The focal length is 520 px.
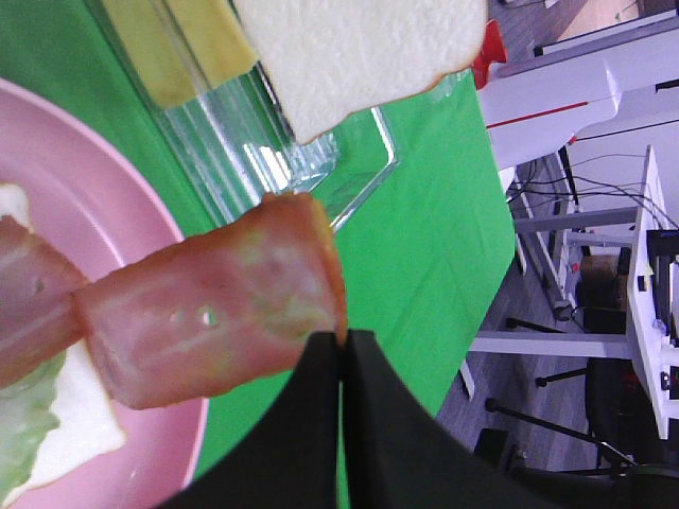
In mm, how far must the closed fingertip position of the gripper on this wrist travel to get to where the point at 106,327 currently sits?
89

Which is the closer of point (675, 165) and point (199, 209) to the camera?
point (199, 209)

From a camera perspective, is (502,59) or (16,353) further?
(502,59)

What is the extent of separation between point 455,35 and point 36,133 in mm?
219

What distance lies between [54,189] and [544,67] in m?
1.750

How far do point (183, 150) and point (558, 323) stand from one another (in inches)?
144.26

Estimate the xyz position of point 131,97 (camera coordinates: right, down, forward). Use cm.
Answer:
(-9.8, -6.4, 25.1)

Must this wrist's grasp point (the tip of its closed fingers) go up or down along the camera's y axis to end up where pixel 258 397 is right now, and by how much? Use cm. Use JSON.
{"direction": "down", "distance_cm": 6.0}

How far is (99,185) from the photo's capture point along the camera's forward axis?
0.208 metres

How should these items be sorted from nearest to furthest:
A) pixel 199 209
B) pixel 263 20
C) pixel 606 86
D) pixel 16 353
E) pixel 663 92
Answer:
1. pixel 16 353
2. pixel 199 209
3. pixel 263 20
4. pixel 606 86
5. pixel 663 92

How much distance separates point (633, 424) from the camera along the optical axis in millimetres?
2324

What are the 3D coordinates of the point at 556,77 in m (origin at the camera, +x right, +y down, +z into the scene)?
(0.695, -0.487, 1.677)

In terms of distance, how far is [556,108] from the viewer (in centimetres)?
170.9

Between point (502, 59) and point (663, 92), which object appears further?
point (663, 92)

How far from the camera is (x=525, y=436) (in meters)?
2.744

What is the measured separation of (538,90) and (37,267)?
70.14 inches

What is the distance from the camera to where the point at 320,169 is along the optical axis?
1.184 ft

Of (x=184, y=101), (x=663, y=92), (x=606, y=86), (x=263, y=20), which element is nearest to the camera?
(x=184, y=101)

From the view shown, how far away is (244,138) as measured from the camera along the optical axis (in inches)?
12.01

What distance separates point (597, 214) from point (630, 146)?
48.0 centimetres

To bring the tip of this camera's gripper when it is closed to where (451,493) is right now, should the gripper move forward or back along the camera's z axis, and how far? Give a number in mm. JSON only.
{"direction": "back", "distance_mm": 60}

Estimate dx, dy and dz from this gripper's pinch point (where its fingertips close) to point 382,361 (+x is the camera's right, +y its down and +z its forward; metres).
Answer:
(0.009, -0.007, -0.020)

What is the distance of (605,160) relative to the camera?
2882 millimetres

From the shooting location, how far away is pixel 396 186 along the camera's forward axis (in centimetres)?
44.2

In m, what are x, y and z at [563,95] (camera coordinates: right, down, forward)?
(0.721, -0.431, 1.682)

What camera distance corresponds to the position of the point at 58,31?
0.228 metres

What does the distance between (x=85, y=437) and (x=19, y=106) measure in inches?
4.70
